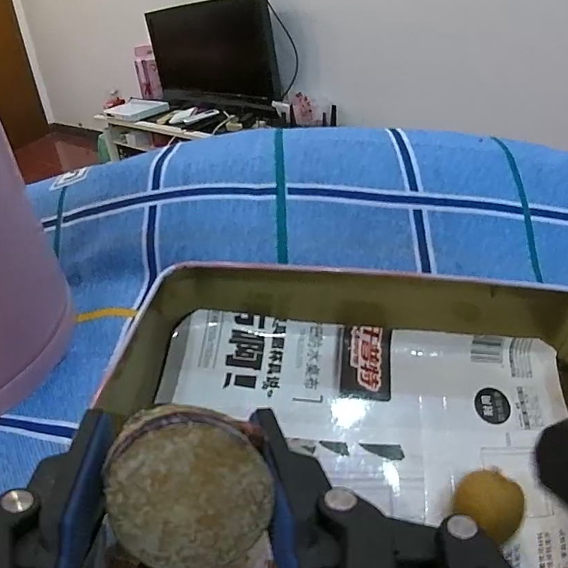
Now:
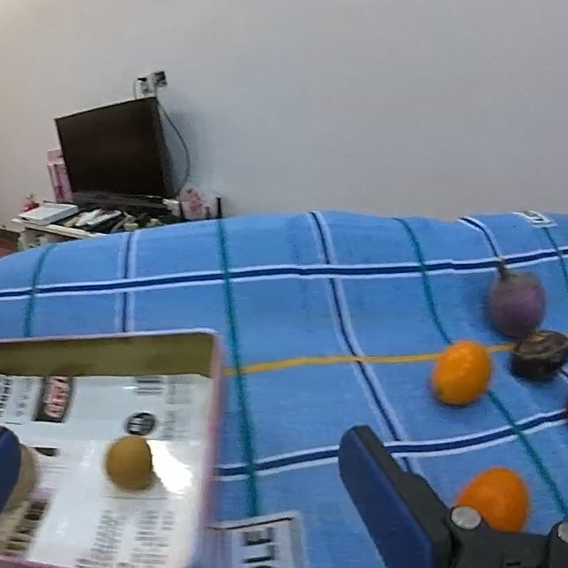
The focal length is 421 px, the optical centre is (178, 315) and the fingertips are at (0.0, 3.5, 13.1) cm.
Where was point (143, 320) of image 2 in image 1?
[446, 253]
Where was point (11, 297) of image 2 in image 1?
[244, 195]
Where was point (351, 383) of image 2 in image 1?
out of view
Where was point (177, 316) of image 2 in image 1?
[484, 255]
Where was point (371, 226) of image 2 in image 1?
out of view
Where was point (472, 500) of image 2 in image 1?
out of view
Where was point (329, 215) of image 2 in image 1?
out of view
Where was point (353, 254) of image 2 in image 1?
out of view
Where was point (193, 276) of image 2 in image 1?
[492, 204]
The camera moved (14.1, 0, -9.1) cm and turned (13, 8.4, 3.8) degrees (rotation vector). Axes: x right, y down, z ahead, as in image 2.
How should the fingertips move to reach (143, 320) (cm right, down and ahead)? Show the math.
Match in image 1: (446, 253)
Lens distortion: too large to triangulate
Depth ≈ 31.0 cm
Right of the camera = (x - centre x) * depth / focal length = (143 - 178) * 31.0 / 421 = -2.6 cm
Down from the camera = (y - centre y) * depth / focal length = (320 - 315) * 31.0 / 421 = 0.4 cm
Offset = (right, down, depth) - fingertips = (-2.6, 0.4, 31.0) - (0.0, 3.5, 13.1) = (-2.6, -3.1, 17.9) cm
Is that point where the fingertips would close? no
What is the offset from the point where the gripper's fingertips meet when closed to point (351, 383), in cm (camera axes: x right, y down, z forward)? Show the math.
Match in image 1: out of view, so can't triangulate
Depth ≈ 24.0 cm
Right of the camera ≈ 10.6 cm
Down from the camera ≈ 4.2 cm
Offset = (right, down, depth) - fingertips = (10.6, 4.2, 24.0) - (0.0, 3.5, 13.1) = (10.6, 0.7, 10.9) cm
Is that point where the fingertips would close? no
